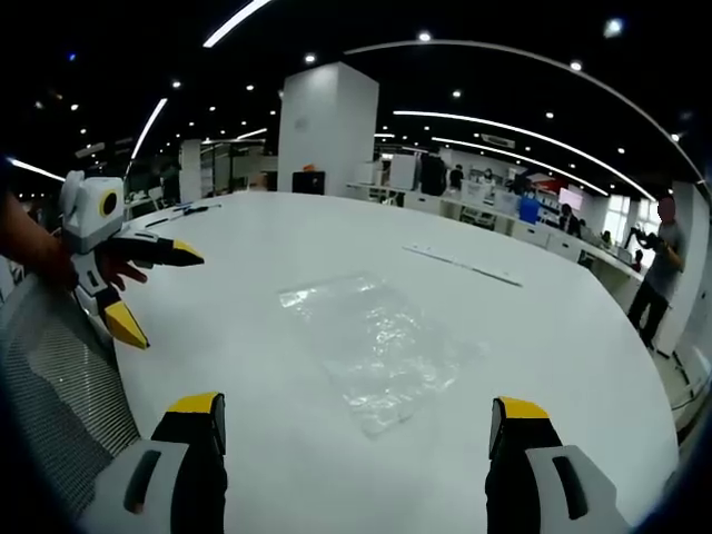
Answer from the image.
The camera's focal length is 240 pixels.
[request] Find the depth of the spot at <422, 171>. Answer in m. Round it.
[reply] 2.12 m
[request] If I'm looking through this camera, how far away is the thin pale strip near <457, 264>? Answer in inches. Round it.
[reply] 20 in
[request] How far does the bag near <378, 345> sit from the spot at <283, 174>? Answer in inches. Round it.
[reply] 107 in
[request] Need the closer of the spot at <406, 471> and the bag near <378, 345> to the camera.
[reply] The spot at <406, 471>
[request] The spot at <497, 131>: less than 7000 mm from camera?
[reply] Yes
